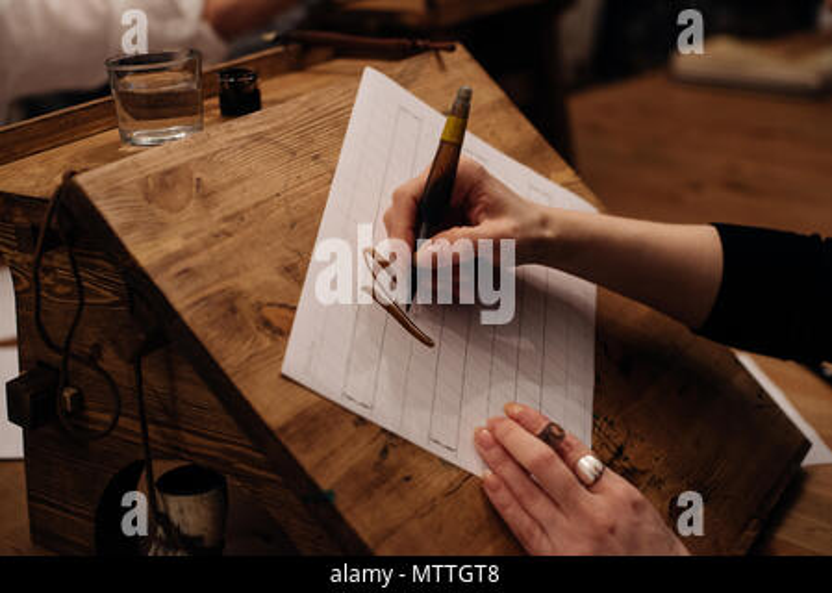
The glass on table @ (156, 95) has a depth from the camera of 39.9in.
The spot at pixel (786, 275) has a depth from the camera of 41.4in.
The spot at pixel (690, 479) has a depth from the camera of 38.8in.
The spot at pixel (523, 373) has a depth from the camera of 38.1in.
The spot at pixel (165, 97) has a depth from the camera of 40.0in.
